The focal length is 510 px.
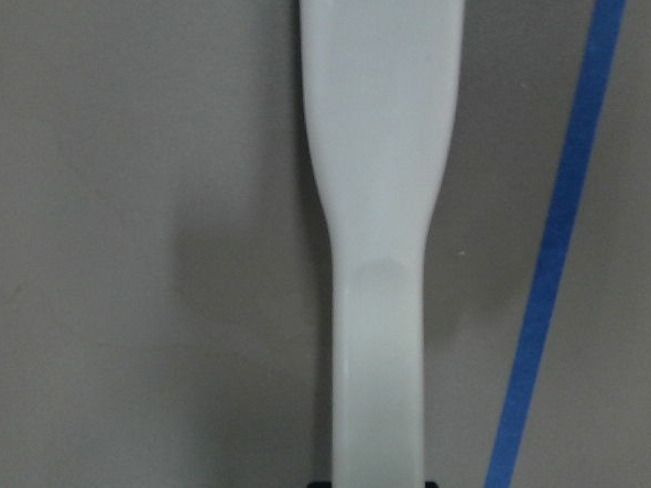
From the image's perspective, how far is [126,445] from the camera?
20.2cm

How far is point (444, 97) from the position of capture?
131 millimetres

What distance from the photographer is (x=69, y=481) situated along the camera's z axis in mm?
205

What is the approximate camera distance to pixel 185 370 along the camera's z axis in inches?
7.65

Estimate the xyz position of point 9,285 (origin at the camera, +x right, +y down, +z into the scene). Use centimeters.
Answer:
(-11.7, 1.5, 18.9)

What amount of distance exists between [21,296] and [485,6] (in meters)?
0.19

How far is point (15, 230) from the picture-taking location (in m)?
0.18

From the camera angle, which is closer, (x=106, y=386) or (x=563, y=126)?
(x=563, y=126)

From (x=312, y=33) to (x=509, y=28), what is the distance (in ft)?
0.25

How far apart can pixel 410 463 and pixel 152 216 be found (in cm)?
12.0

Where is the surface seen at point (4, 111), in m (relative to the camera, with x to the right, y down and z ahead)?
(-0.110, -0.046, 0.175)

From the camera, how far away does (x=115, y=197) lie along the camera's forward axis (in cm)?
18.1

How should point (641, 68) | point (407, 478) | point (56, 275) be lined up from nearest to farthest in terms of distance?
point (407, 478) → point (641, 68) → point (56, 275)

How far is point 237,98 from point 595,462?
19.3 cm

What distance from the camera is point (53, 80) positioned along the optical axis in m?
0.17

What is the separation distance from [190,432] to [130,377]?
0.103ft

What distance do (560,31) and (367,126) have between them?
0.09m

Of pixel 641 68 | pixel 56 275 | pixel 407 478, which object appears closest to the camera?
pixel 407 478

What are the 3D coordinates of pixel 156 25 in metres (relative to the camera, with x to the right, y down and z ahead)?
(-0.056, -0.072, 0.168)

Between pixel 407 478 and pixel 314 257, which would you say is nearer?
pixel 407 478

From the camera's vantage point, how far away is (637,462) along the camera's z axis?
199 mm

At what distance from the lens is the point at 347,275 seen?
0.405ft
